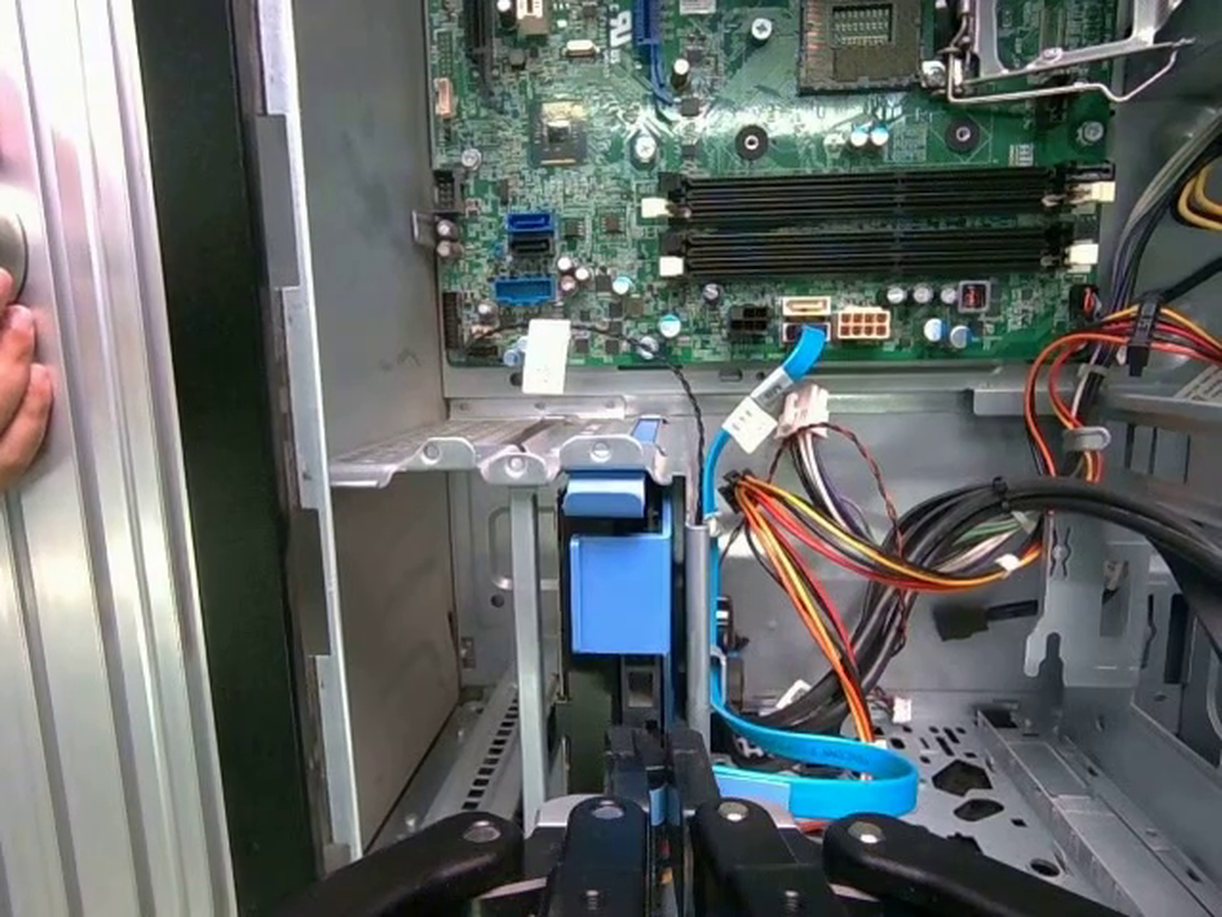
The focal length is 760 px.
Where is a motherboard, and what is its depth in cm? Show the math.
Position in the image: (697, 180)
Edge pixels: (436, 183), (1108, 183)
Size in pixels = 1108 − 436 = 672 px
Physical size ≈ 23.5 cm
Distance = focal length × physical size / size in pixels = 760 × 23.5 / 672 = 26.6 cm
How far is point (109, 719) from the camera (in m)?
0.36
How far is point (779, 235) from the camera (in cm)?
27.6
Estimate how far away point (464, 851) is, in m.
0.10
